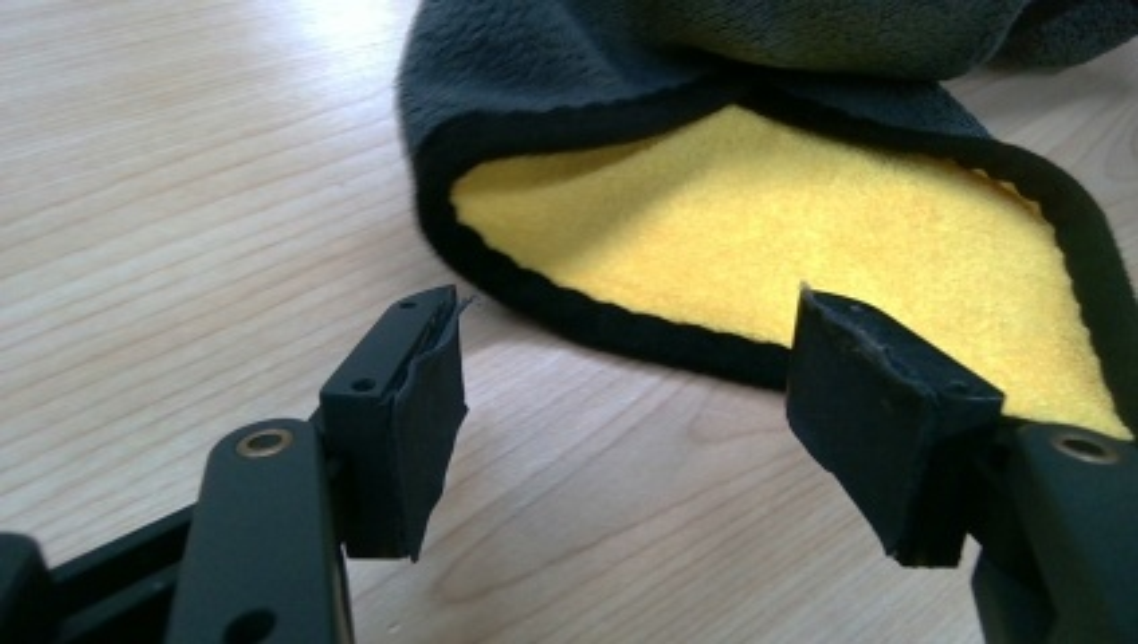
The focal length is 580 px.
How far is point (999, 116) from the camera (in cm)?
18.6
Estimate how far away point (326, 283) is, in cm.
13.7
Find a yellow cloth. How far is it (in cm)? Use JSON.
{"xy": [685, 221], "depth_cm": 13.6}
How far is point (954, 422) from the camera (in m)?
0.06
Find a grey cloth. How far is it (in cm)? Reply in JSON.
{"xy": [599, 38], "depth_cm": 15.6}
